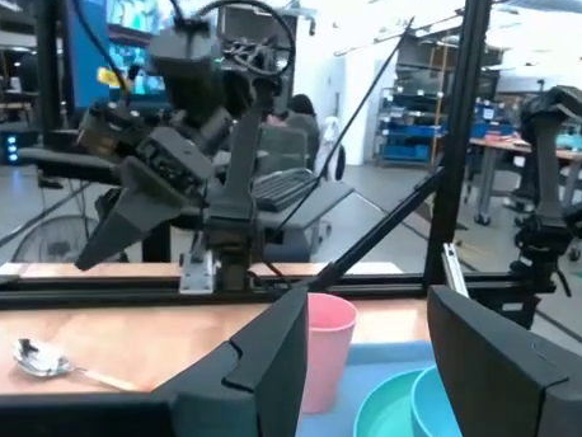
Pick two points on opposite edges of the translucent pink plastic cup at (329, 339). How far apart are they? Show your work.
Actual span ~ 12.3 cm
Edge pixels: (325, 410), (333, 296)
Span in the image = sqrt((333 - 325)**2 + (410 - 296)**2) = 114 px
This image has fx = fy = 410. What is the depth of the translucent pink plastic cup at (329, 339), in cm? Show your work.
Depth = focal length * actual span / span in the image = 410 * 12.3 / 114 = 44.2 cm
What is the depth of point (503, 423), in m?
0.07
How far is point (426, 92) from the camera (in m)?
5.55
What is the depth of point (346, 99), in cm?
545.6
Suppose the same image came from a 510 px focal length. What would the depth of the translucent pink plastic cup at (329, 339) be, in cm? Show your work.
Depth = focal length * actual span / span in the image = 510 * 12.3 / 114 = 55.0 cm
